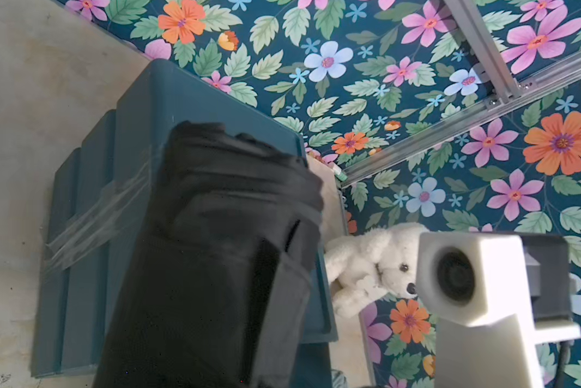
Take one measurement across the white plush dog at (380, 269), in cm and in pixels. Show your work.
Real span: about 11.8 cm
Edge pixels: (371, 230), (387, 294)
Span in the image = sqrt((387 - 371)^2 + (294 - 230)^2) = 66 px
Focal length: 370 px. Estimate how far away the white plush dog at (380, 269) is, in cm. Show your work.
Distance = focal length * real span / span in the image = 370 * 11.8 / 66 = 66.2 cm
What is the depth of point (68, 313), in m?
0.30
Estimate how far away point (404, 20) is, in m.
0.62
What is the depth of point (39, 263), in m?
0.38
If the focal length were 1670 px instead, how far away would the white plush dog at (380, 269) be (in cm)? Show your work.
Distance = focal length * real span / span in the image = 1670 * 11.8 / 66 = 298.6 cm
